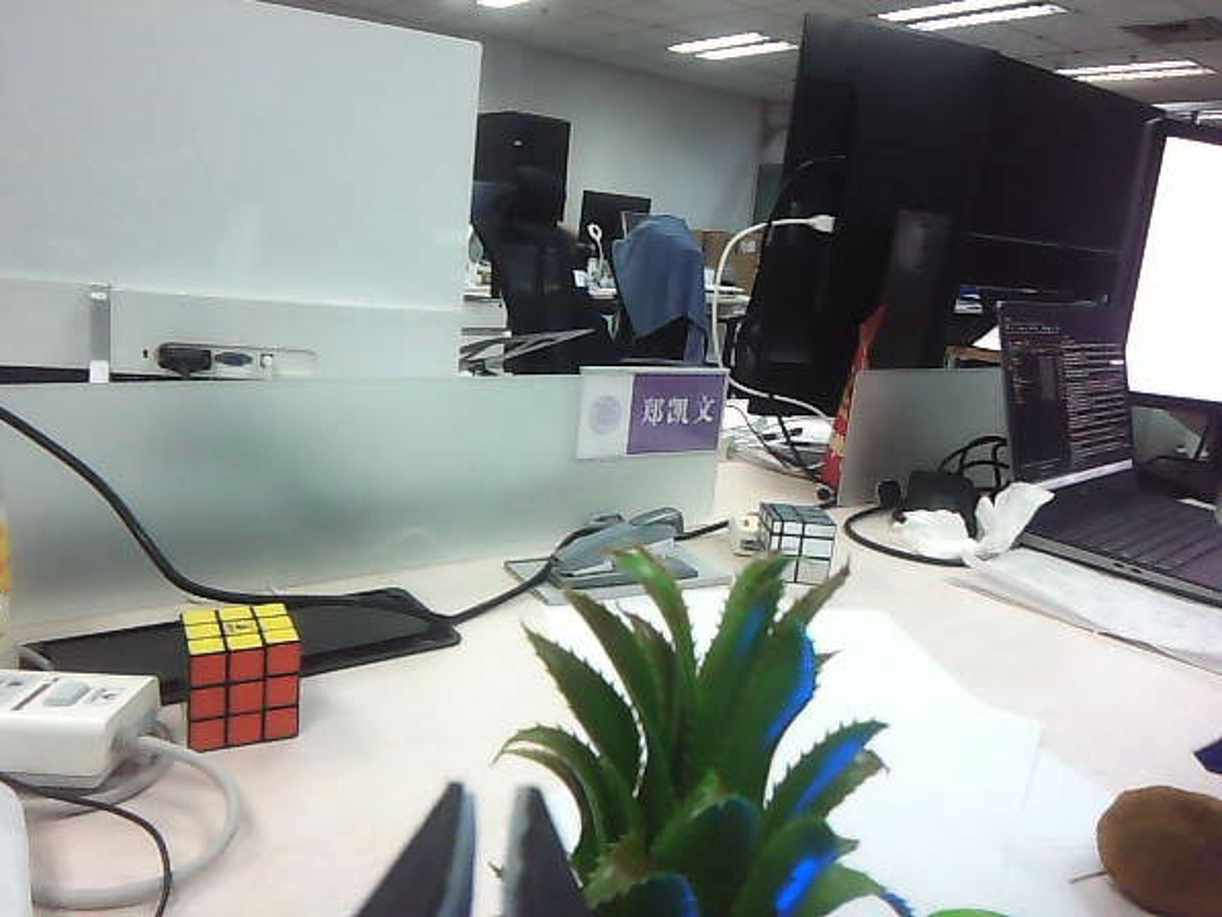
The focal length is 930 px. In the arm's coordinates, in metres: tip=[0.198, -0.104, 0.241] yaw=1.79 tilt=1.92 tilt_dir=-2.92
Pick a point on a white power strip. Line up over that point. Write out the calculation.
White power strip: pixel (50, 727)
Spot straight below the gripper: below the picture
Offset right in the picture ≈ -0.235 m
Offset up in the picture ≈ 0.323 m
Picture right, in the arm's axes = (cos(yaw), sin(yaw)) = (cos(1.79), sin(1.79)) = (-0.217, 0.976)
Picture up, in the arm's axes = (-sin(yaw), cos(yaw)) = (-0.976, -0.217)
Move = offset right * picture right + offset up * picture up = -0.235 * (-0.217, 0.976) + 0.323 * (-0.976, -0.217) = (-0.264, -0.299) m
Target = tip + move = (0.198, -0.104) + (-0.264, -0.299) = (-0.066, -0.403) m
Length of the move = sqrt((-0.264)^2 + (-0.299)^2) = 0.399 m
Lined up to begin with (within 0.02 m)? 0.399 >= 0.02, so no
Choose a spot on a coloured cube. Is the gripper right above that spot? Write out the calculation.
Coloured cube: pixel (246, 649)
Spot straight below the gripper: below the picture
Offset right in the picture ≈ -0.166 m
Offset up in the picture ≈ 0.387 m
Picture right, in the arm's axes = (cos(yaw), sin(yaw)) = (cos(1.79), sin(1.79)) = (-0.217, 0.976)
Picture up, in the arm's axes = (-sin(yaw), cos(yaw)) = (-0.976, -0.217)
Move = offset right * picture right + offset up * picture up = -0.166 * (-0.217, 0.976) + 0.387 * (-0.976, -0.217) = (-0.342, -0.246) m
Target = tip + move = (0.198, -0.104) + (-0.342, -0.246) = (-0.144, -0.350) m
Length of the move = sqrt((-0.342)^2 + (-0.246)^2) = 0.421 m
Lined up (within 0.02 m)? 0.421 >= 0.02, so no
